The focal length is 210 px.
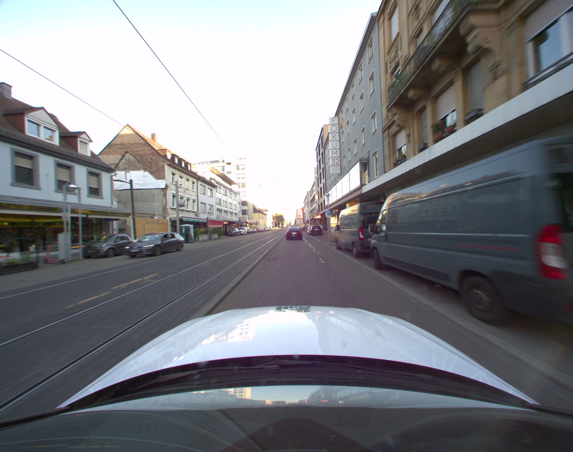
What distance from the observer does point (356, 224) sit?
931 cm

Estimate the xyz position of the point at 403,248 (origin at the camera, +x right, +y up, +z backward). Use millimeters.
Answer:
(2841, -602, -5396)

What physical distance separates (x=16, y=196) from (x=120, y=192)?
633 inches

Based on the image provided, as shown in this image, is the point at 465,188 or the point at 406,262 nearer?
the point at 465,188

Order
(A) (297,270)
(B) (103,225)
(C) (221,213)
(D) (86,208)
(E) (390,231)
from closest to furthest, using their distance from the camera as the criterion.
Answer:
1. (E) (390,231)
2. (A) (297,270)
3. (D) (86,208)
4. (B) (103,225)
5. (C) (221,213)

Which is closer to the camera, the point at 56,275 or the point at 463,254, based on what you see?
the point at 463,254

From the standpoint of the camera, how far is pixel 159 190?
90.5 feet

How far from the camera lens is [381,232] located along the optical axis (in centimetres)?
662

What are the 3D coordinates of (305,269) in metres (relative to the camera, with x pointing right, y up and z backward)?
(0.52, -1.55, -7.54)

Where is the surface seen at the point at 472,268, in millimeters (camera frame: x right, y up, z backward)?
(2837, -670, -3340)

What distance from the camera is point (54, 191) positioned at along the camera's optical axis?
583 inches

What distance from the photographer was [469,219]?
10.9 feet

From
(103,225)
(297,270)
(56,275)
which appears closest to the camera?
(297,270)

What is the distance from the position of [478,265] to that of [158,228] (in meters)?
29.6

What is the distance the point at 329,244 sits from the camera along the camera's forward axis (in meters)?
16.7

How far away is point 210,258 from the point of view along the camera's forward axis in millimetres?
10508

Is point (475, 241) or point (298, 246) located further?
point (298, 246)

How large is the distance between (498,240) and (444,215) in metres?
1.10

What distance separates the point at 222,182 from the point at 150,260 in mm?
42491

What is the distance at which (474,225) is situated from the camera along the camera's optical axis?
10.5 feet

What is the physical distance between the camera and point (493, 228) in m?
2.95

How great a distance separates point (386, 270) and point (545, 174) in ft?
15.9

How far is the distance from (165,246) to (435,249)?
15.2 metres
